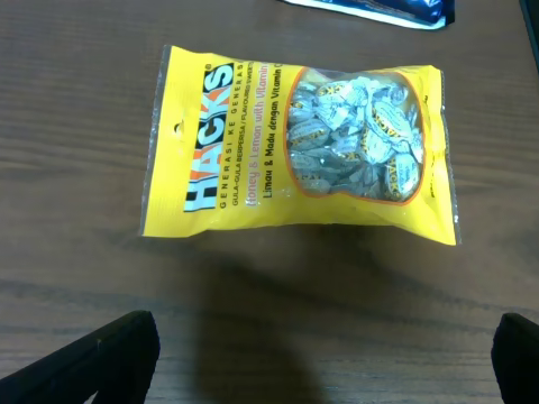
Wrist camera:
Is 70mm more than the distance from the fingertips to the bag at (x=291, y=145)? (Y/N) N.
